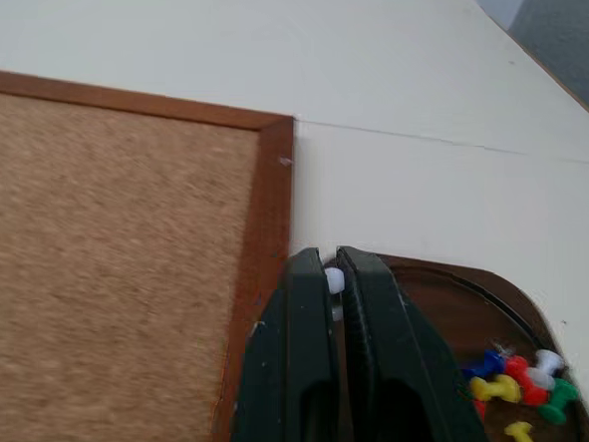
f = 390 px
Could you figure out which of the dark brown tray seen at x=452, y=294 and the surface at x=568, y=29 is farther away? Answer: The surface at x=568, y=29, I'd say.
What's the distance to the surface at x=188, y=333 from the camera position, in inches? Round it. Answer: It's about 5in away.
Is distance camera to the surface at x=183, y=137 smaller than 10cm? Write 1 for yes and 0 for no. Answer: 0
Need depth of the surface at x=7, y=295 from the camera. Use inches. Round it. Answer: Around 5in.
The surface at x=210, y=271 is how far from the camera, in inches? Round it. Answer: The surface at x=210, y=271 sits about 5in away.
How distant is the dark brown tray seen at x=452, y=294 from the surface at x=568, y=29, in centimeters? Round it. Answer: Estimated: 53cm.
